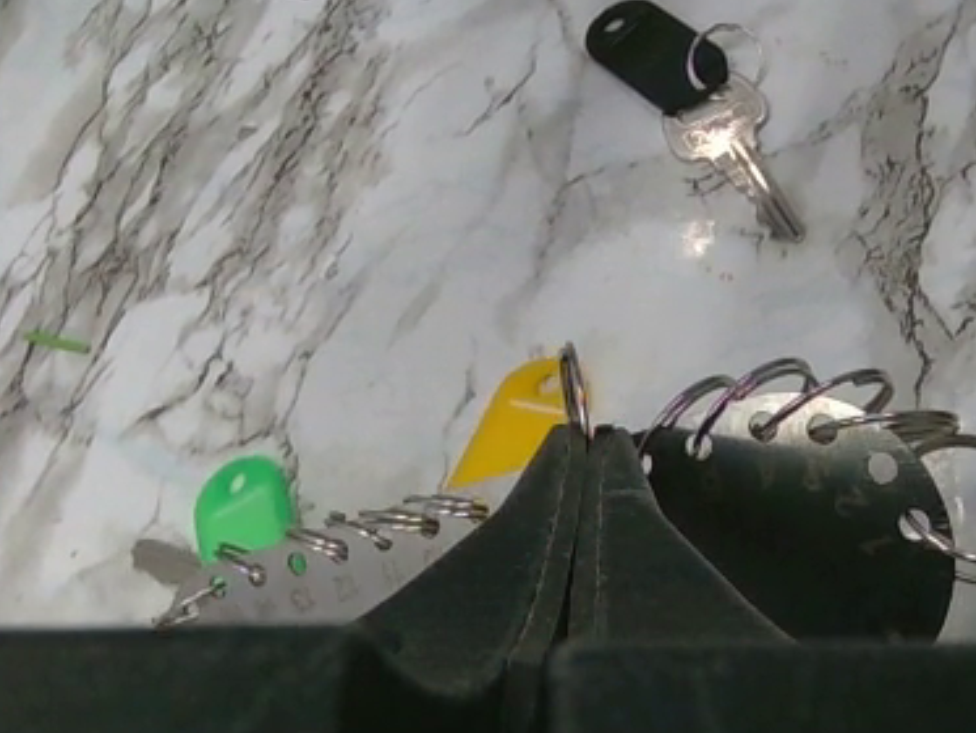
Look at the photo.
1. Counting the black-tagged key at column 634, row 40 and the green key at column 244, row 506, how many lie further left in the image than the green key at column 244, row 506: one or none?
none
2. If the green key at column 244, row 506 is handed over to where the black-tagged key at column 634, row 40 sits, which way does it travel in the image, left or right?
right
